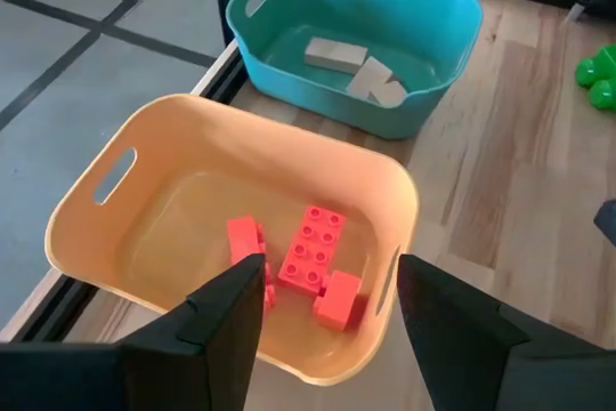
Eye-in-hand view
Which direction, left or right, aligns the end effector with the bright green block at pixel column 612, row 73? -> The answer is right.
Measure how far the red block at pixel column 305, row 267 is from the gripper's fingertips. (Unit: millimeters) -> My estimate: 155 millimeters.
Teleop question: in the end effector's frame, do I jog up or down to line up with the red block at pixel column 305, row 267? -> For pointing at the red block at pixel column 305, row 267, the required vertical shift in the gripper's frame is down.
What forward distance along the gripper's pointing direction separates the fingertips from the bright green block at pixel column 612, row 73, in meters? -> 0.286 meters more.
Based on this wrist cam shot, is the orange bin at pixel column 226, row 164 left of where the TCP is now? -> yes
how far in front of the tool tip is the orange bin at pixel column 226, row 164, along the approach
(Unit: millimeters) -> The orange bin at pixel column 226, row 164: 209 millimeters.
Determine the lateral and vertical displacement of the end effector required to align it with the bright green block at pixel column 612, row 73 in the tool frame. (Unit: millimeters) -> It's 291 millimeters right and 58 millimeters up in the gripper's frame.
